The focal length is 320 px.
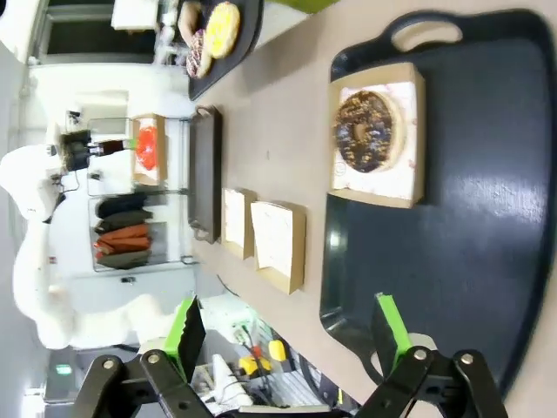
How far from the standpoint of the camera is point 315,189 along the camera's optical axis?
480 mm

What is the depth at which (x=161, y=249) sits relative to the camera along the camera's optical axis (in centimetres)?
437.1

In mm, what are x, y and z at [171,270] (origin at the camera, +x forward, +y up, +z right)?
(4389, -781, -1566)

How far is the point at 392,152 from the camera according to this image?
1.005ft

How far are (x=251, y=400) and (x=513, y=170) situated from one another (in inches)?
45.04

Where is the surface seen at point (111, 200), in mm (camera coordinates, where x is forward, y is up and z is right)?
(3843, 216, -2251)

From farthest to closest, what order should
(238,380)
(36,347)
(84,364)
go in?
(84,364), (36,347), (238,380)

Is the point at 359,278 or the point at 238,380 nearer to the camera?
the point at 359,278

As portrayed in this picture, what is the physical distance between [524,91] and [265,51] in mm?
515

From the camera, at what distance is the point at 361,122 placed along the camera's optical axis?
0.332m

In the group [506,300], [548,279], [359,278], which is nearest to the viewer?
[548,279]

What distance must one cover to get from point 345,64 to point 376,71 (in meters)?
0.077

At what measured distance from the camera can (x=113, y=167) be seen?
12.832ft

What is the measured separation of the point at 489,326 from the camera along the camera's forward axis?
0.245 meters

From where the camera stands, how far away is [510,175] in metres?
0.223

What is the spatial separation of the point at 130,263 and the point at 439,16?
14.672 ft

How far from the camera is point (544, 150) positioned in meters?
0.191

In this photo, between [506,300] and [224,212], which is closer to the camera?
[506,300]

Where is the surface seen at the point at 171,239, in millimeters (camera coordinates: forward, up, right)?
(4433, -325, -1569)

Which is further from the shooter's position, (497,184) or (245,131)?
(245,131)

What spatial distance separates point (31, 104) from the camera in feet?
10.535

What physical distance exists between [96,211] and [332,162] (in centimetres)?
416.8

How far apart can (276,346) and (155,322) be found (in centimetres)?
38.3
